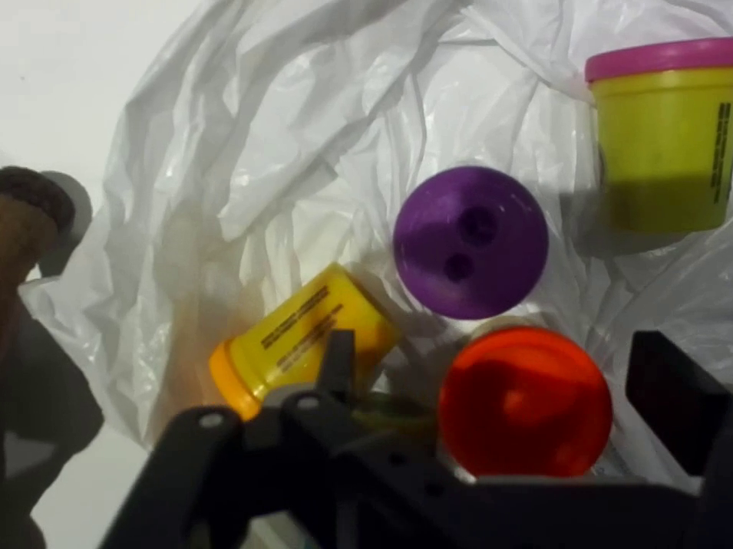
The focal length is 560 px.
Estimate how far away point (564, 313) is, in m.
0.214
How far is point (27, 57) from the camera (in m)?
0.229
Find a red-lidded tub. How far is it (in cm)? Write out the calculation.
Location: (525, 404)
Edges: (438, 401), (611, 402)
Size in the image = √((611 − 438)² + (402 − 401)²) = 173 px
Physical size ≈ 4.8 cm
Distance from the camera = focal length × physical size / size in the image = 560 × 4.8 / 173 = 15.5 cm
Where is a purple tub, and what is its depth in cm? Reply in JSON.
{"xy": [472, 241], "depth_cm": 15.8}
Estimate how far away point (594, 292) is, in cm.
21.3
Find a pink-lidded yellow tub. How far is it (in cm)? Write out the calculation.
Location: (671, 149)
Edges: (672, 42), (692, 231)
Size in the image = √((692 − 672)² + (231 − 42)²) = 190 px
Physical size ≈ 5.7 cm
Distance from the camera = focal length × physical size / size in the image = 560 × 5.7 / 190 = 16.8 cm
